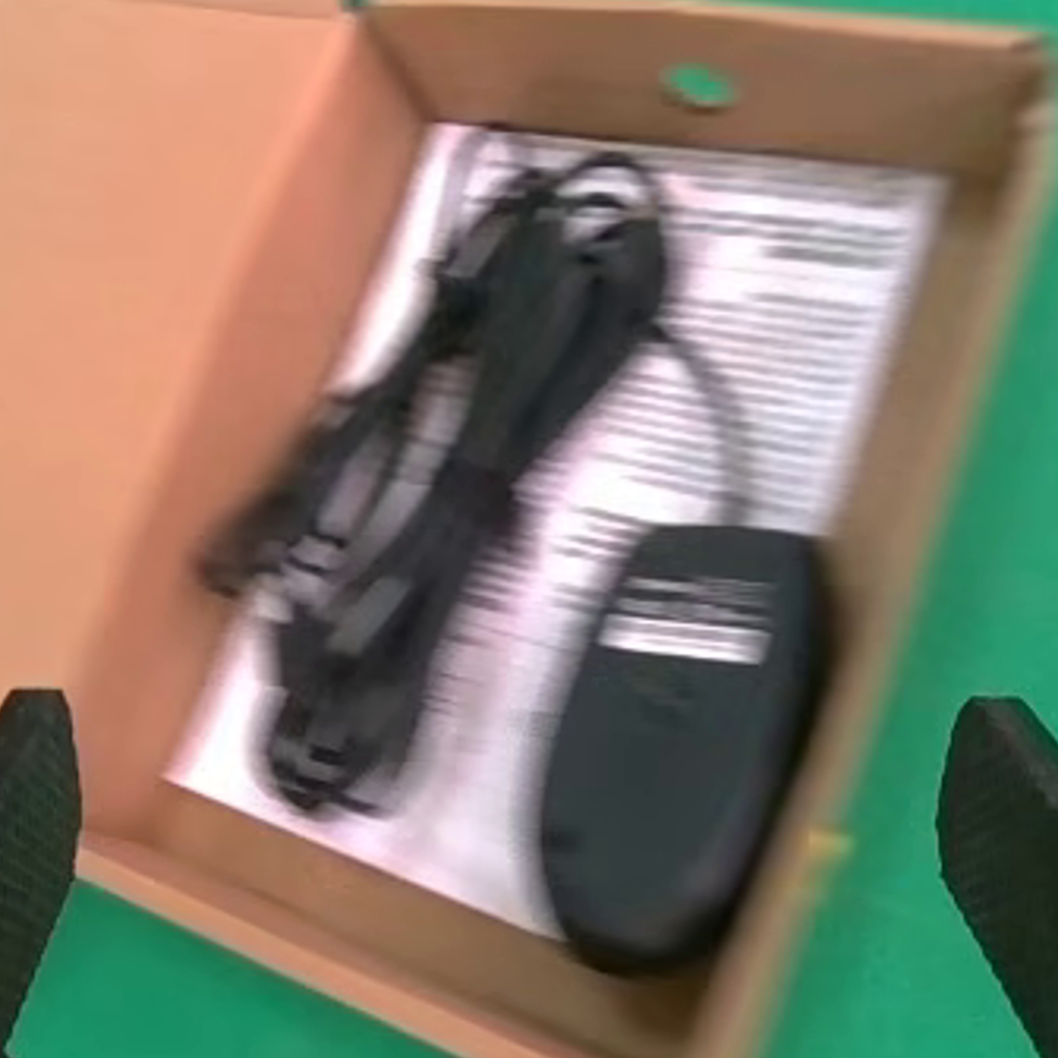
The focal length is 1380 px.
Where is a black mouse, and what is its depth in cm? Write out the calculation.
Pixel: (678, 732)
Endpoints: (595, 964), (757, 530)
Apparent size = √((757 - 595)² + (964 - 530)²) = 463 px
Physical size ≈ 9.9 cm
Depth = focal length · physical size / apparent size = 1380 · 9.9 / 463 = 29.5 cm
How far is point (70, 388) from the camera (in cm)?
38.3
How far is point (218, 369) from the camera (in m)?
0.36
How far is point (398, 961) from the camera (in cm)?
33.2
